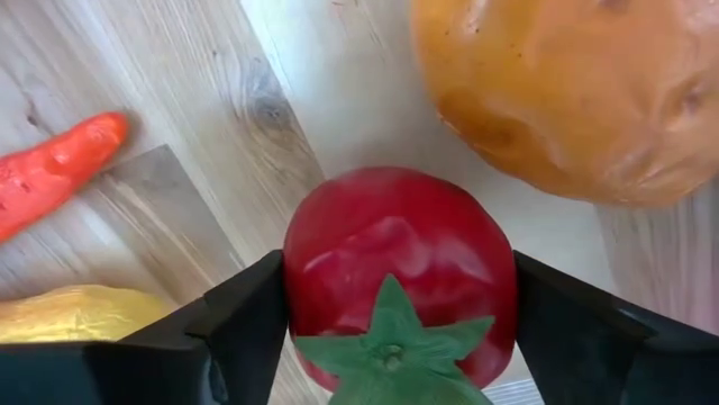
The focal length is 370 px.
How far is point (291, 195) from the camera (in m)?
0.13
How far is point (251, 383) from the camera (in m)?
0.08
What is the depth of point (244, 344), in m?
0.07
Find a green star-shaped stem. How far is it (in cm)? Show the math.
Location: (393, 365)
Edge pixels: (296, 339), (481, 339)
Size in pixels = 481 − 296 = 185 px
True size ≈ 4.0 cm
Depth = focal length × true size ÷ size in pixels = 370 × 4.0 ÷ 185 = 8.0 cm
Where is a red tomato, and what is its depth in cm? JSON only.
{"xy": [388, 221], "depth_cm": 8.1}
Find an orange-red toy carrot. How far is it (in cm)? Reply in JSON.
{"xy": [46, 170], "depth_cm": 10.9}
